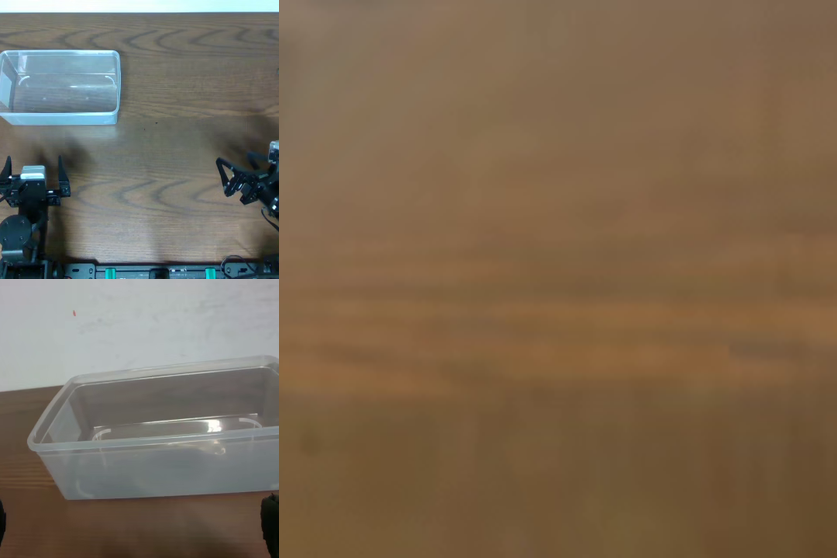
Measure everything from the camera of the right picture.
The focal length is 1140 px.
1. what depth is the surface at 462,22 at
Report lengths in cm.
Somewhere near 47.9 centimetres.
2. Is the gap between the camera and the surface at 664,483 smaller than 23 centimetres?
no
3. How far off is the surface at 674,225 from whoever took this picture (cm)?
It's 36.4 centimetres away.
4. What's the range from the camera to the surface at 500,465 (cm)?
About 32.6 centimetres from the camera.
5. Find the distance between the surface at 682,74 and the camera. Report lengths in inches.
The depth is 16.1 inches.
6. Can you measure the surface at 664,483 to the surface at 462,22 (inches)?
9.5 inches
